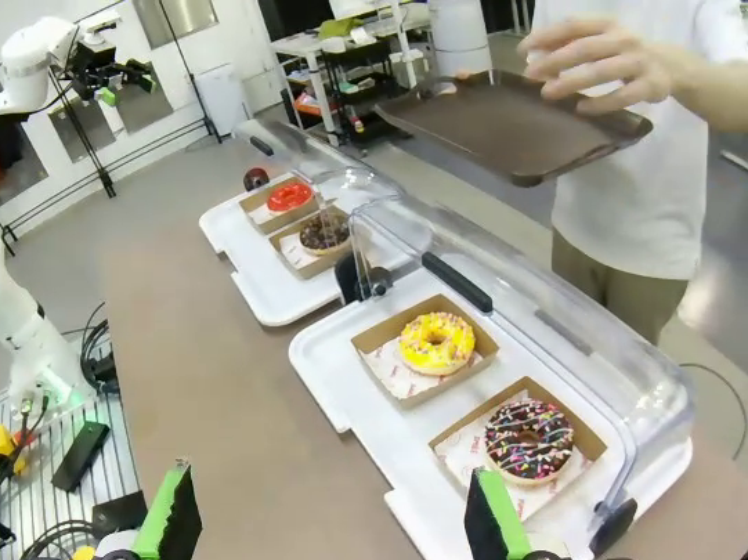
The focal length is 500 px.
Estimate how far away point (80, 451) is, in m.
0.870
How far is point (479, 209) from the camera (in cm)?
227.6
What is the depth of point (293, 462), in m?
0.579
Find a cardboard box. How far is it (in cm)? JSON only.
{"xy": [411, 387], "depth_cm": 58.9}
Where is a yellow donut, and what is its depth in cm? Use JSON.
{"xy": [438, 339], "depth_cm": 62.0}
